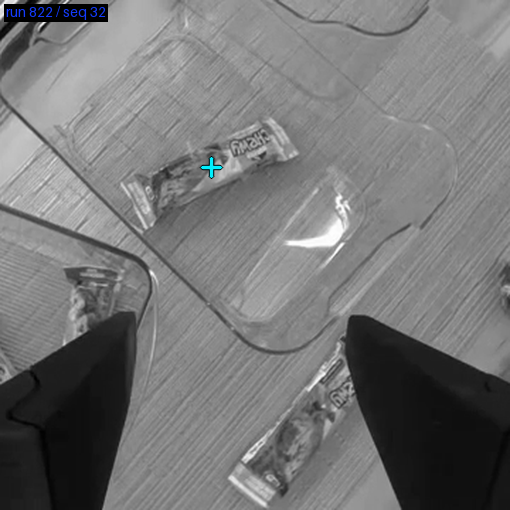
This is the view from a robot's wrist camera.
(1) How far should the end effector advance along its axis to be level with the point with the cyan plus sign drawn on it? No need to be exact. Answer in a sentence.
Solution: The fingertips would draw even with the point with the cyan plus sign drawn on it after a forward move of 26 centimetres.
